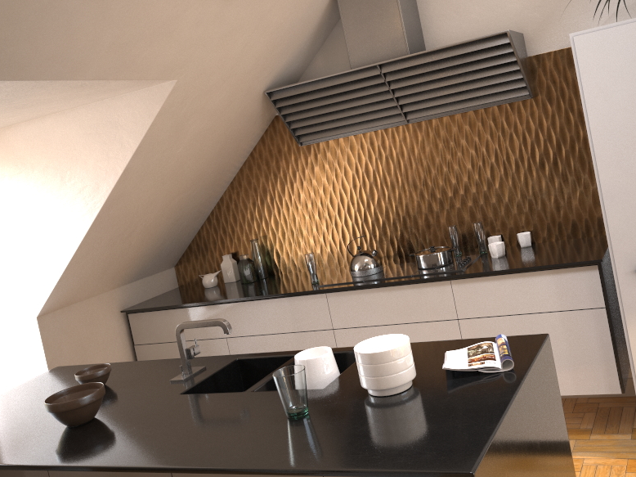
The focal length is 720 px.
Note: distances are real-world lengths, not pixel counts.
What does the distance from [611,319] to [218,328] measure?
2334 millimetres

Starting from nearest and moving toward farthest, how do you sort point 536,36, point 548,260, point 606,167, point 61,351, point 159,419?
point 159,419 → point 606,167 → point 548,260 → point 536,36 → point 61,351

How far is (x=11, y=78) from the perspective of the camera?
8.96 ft

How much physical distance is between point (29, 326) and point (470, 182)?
2.74 metres

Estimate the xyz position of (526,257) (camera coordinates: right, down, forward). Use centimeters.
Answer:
(112, 10, 386)

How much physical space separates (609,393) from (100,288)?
3.09 meters

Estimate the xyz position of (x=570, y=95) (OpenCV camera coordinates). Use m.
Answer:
(1.41, -0.80, 3.93)

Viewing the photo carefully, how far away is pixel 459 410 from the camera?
2.05 meters

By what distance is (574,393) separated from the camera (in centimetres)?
365

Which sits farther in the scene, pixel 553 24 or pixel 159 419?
pixel 553 24

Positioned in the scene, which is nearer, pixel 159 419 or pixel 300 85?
pixel 159 419

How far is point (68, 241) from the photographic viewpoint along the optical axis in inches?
163

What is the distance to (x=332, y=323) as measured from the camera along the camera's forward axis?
423 cm

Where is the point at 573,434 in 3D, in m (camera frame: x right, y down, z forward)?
(1.33, 1.02, 3.80)

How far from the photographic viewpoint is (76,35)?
9.24ft

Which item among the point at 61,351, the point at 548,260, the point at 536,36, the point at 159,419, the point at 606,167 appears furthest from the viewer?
the point at 61,351

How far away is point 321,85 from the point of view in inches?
168

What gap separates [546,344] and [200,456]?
1.20 m

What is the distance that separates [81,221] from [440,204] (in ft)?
6.83

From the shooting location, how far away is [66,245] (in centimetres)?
416

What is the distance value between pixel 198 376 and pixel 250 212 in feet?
7.23

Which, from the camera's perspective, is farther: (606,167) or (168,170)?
(168,170)

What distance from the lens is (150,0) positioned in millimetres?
2983
